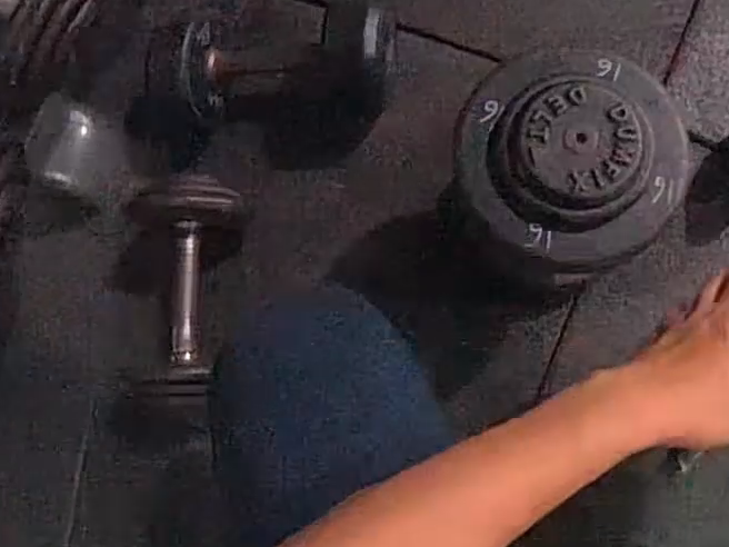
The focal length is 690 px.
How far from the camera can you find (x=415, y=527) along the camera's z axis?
1.078ft

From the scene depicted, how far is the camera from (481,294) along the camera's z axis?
2.233 feet

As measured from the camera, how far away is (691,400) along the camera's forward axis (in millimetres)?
342

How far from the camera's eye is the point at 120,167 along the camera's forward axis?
0.75m

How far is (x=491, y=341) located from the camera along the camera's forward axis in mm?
684

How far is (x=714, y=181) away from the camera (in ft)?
2.27

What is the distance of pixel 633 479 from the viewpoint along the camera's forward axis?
692 mm

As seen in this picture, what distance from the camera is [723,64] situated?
691 mm

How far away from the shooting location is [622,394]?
1.120 ft
